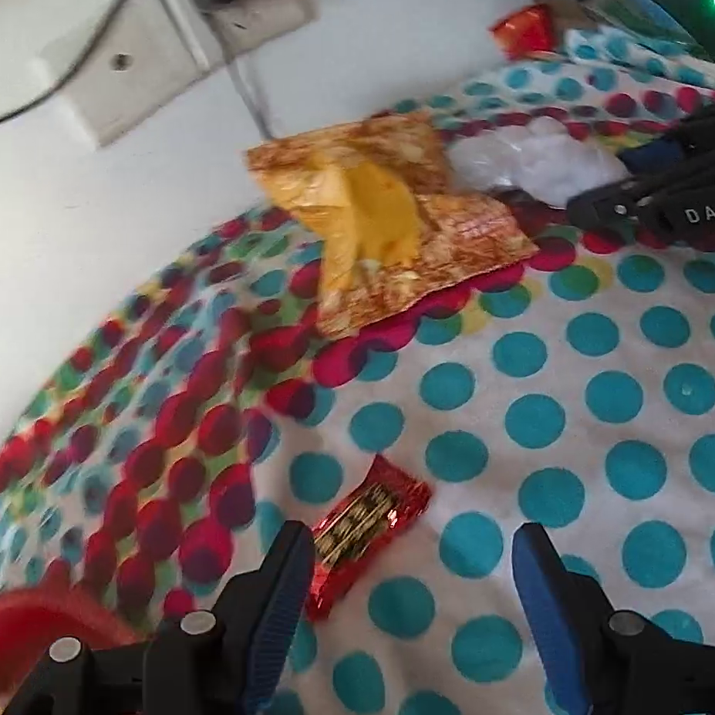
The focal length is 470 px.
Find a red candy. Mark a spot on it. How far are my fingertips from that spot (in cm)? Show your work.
Where the fingertips would meet: at (411, 527), depth ≈ 13.1 cm
Red candy: at (369, 527), depth ≈ 16.2 cm
Ahead = object depth - fingertip depth = 16.2 - 13.1 = 3.1 cm
Right of the fingertips ≈ -1.4 cm
Down from the fingertips ≈ 0.8 cm
Total distance = √(ahead² + right² + down²) = √(3.1² + (-1.4)² + 0.8²) = 3.5 cm
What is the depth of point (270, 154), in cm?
23.1
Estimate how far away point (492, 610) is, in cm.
15.1
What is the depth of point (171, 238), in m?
0.294
